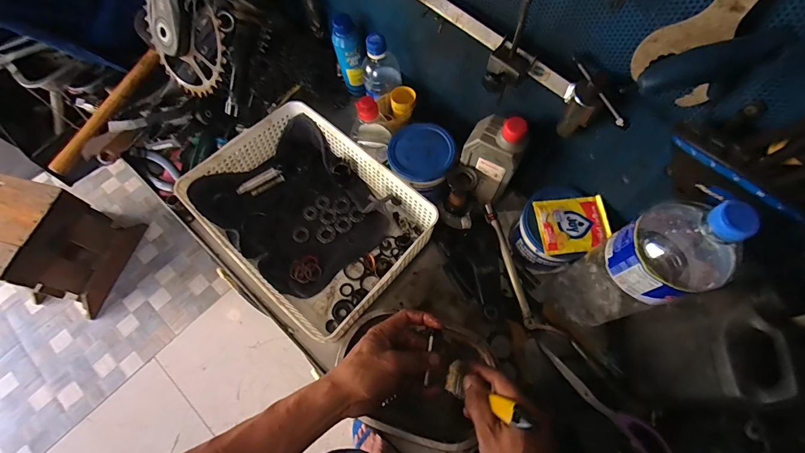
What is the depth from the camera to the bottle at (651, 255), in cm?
43.3
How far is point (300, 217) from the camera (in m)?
0.536
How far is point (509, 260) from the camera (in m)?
0.559
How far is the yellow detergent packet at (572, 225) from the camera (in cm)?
51.8
